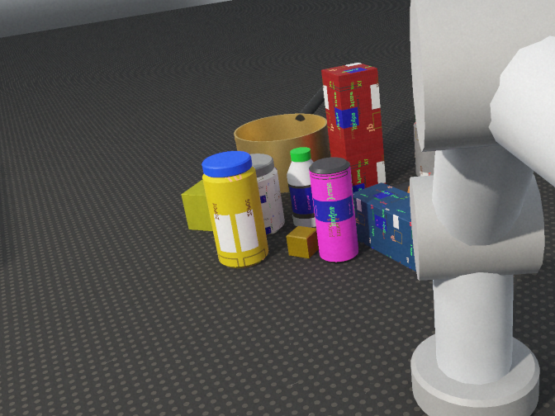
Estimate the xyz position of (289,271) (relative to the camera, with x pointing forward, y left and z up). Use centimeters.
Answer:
(81.5, -1.6, -8.4)

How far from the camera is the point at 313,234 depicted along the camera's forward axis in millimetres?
839

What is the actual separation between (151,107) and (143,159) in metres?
0.514

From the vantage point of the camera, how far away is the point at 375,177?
40.16 inches

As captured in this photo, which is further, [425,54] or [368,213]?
[368,213]

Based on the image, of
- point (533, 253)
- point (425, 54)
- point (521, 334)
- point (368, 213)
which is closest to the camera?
point (425, 54)

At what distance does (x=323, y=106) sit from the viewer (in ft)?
5.218

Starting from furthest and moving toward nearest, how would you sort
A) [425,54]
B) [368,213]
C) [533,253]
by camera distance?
1. [368,213]
2. [533,253]
3. [425,54]

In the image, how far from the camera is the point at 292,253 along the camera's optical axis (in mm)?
848

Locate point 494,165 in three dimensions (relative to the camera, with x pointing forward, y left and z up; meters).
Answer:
(0.358, -0.128, 0.025)

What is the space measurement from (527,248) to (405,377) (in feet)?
0.671

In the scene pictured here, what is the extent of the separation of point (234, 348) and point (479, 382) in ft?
0.886

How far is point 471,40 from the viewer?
29.4 cm

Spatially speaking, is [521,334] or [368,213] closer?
[521,334]

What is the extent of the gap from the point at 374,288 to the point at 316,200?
0.134 m

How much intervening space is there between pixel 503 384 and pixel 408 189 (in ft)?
1.583

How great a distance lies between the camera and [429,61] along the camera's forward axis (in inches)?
11.68

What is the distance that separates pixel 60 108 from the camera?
200.1 cm

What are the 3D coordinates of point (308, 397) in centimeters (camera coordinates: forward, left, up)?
(58.4, -3.0, -18.0)

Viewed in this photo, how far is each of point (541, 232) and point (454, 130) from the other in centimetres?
17.6

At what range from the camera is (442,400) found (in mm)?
511

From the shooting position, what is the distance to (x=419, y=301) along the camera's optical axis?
2.310 ft
